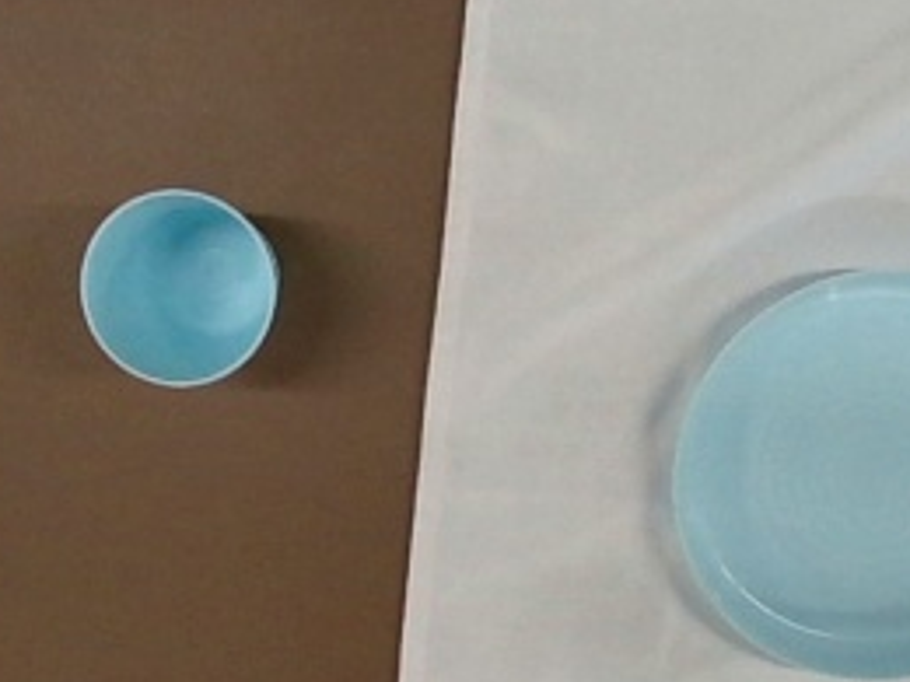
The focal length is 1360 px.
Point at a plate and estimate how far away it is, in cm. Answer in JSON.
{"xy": [880, 487], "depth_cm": 60.8}
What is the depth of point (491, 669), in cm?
63.5
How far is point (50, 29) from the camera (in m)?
0.595
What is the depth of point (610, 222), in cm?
59.9
